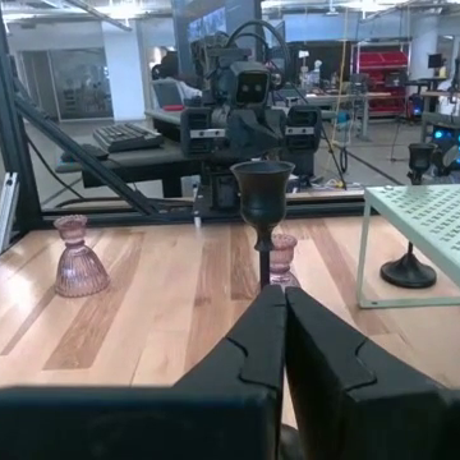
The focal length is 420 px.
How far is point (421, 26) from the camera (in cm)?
439.5
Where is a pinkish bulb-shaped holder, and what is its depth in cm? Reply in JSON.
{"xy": [83, 279], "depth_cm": 51.8}
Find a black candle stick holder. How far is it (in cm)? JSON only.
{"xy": [262, 176], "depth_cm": 20.6}
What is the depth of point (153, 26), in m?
3.85
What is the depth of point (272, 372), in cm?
6.3
